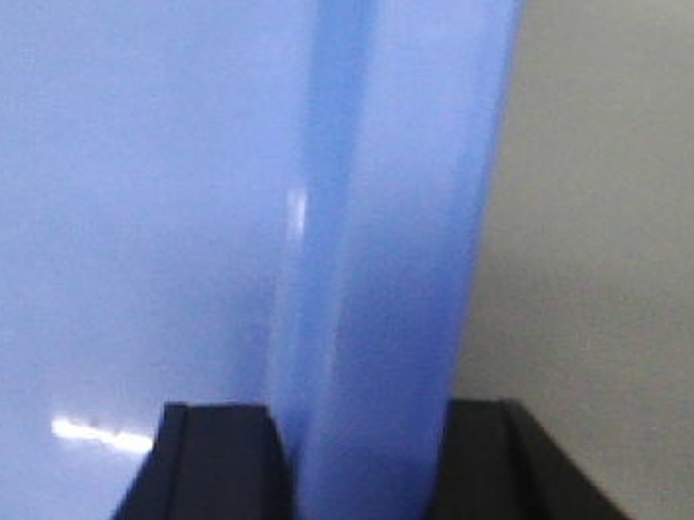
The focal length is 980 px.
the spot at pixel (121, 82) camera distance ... 6.6 inches.
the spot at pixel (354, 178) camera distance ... 4.1 inches.
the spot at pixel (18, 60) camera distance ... 6.5 inches.
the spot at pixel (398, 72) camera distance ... 4.0 inches.
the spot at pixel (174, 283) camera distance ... 6.8 inches.
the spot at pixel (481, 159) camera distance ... 4.0 inches.
